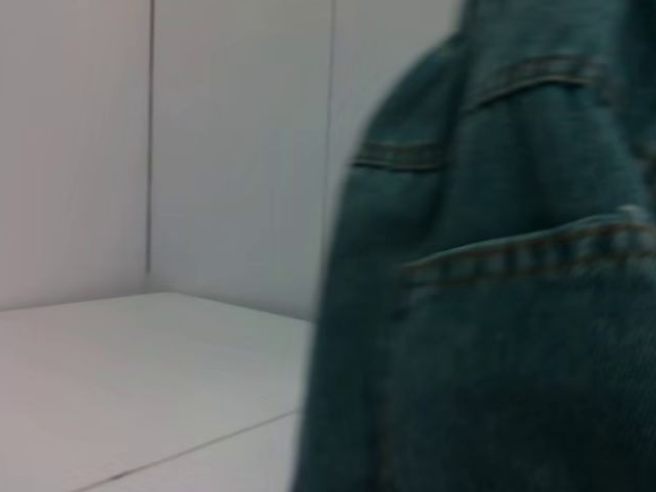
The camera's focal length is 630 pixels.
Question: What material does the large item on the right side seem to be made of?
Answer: It seems to be made of denim fabric.

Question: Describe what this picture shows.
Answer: A blue denim garment with stitched seams fills the right side of the view, in front of plain white panels and a white surface.

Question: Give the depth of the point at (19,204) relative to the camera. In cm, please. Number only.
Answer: 95.9

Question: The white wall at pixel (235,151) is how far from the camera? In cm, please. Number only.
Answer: 103.3

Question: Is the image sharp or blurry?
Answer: Somewhat blurry

